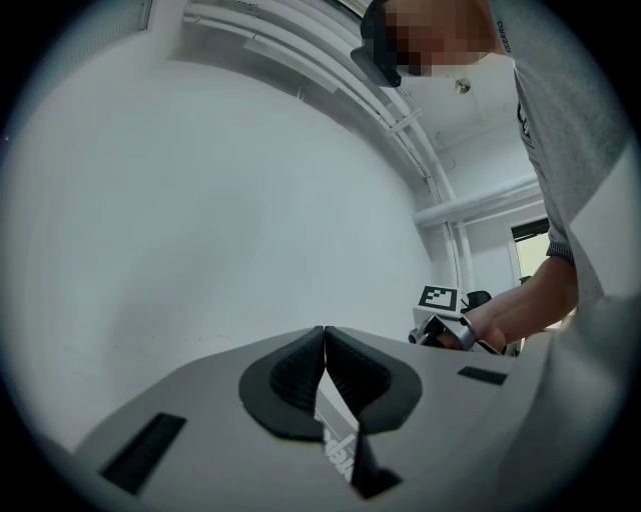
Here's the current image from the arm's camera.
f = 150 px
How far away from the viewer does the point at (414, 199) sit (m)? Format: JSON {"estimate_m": 1.80}
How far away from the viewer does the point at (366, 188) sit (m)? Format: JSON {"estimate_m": 1.04}
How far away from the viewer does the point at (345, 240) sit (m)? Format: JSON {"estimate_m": 0.78}
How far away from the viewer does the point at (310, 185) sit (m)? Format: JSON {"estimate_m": 0.72}
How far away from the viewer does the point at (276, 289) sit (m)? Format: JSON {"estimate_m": 0.51}
